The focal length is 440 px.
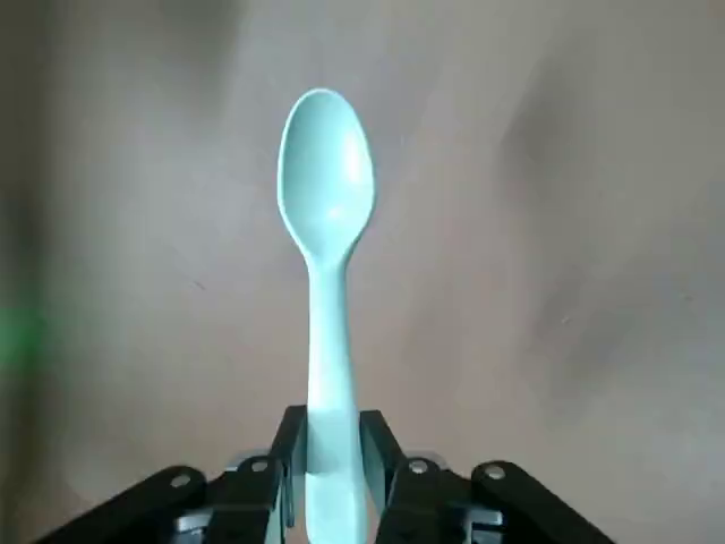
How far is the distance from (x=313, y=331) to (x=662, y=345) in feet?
0.50

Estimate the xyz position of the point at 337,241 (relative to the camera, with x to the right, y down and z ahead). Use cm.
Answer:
(-0.9, -1.1, 14.4)

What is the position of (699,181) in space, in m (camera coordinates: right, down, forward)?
(0.128, -0.035, 0.166)

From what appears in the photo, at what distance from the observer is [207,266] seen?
0.28 metres

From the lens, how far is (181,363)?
31.2cm

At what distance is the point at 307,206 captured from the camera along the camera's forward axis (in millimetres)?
146

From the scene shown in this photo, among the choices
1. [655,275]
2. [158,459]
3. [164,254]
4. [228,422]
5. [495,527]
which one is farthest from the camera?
[158,459]

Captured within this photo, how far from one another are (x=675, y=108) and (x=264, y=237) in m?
0.20

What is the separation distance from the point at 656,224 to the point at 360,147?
0.12 metres

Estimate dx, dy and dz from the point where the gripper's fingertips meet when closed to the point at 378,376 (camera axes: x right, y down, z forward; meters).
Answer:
(0.017, 0.004, 0.095)

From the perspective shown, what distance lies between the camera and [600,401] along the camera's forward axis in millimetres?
206

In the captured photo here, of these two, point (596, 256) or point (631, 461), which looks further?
point (631, 461)

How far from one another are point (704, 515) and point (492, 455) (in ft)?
0.32

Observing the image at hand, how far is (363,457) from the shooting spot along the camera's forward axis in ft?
0.44

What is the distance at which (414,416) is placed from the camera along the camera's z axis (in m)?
0.25

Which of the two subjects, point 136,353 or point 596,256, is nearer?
point 596,256

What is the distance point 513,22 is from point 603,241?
97 millimetres

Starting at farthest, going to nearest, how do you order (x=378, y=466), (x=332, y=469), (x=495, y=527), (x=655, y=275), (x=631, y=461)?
(x=631, y=461)
(x=655, y=275)
(x=332, y=469)
(x=378, y=466)
(x=495, y=527)

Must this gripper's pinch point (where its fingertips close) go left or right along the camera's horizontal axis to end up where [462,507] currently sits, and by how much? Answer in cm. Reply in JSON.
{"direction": "right", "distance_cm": 3.1}

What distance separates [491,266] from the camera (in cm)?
20.7

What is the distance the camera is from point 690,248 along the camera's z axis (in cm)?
17.4

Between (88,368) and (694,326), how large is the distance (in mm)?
410

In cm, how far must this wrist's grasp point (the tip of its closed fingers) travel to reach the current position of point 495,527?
7.5

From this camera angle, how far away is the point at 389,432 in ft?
0.42

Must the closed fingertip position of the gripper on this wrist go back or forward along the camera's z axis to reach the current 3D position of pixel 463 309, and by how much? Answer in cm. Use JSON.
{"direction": "forward", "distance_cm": 6.3}

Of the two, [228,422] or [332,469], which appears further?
[228,422]

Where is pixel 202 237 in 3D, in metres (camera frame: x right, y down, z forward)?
(-0.100, -0.023, 0.270)
